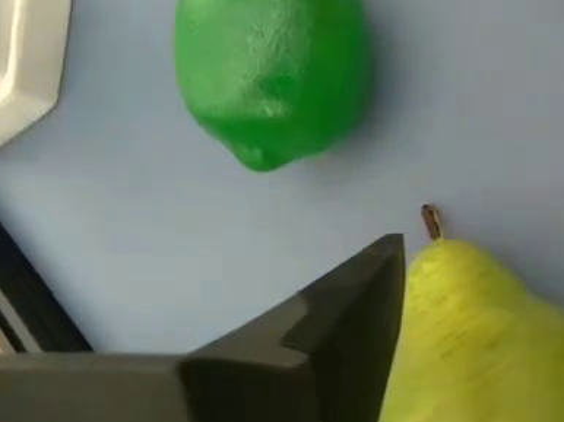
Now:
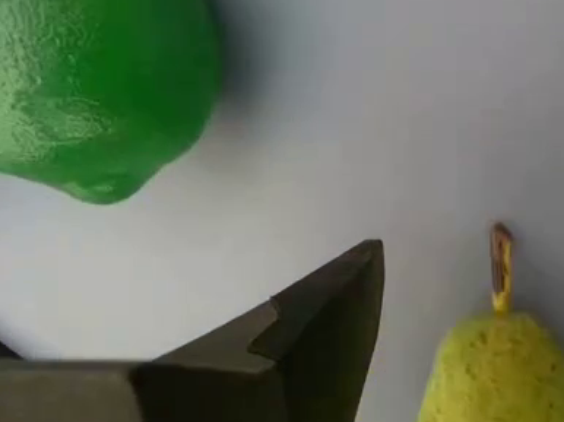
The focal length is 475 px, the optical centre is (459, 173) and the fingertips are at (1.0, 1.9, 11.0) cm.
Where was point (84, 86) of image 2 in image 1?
[289, 84]
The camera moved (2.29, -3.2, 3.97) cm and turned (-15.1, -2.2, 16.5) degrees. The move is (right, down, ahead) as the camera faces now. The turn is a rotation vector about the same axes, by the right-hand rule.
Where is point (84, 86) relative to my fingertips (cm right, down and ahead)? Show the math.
Match in image 1: (289, 84)
Lens distortion: small
Without the rotation = (289, 84) rotated by (15.1, 2.2, -16.5) degrees = (260, 4)
Shift in x = 260 − 84 = 176 px
Pixels from centre = 260 − 459 = -199 px
Depth = (focal length × move right − pixels from centre × move ahead) ÷ shift = (475 × 2.29 − (-199) × 3.97) ÷ 176 = (1087.75 − (-790.03)) ÷ 176 = 1877.78 ÷ 176 = 10.7 cm
Right of the camera ≈ -8.6 cm
Down from the camera ≈ -2.0 cm
Offset = (right, down, depth) − fingertips = (-8.6, -2.0, 10.7) − (1.0, 1.9, 11.0) = (-9.6, -3.9, -0.3) cm
If I closed now, would that point be between the fingertips? no
